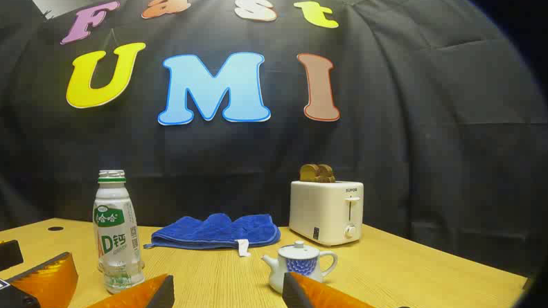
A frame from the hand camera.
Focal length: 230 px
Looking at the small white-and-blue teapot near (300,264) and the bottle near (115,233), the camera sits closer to the bottle.
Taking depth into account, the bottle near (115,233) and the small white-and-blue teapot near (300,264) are 9.5 in apart.
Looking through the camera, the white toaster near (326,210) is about 19.0 in away.
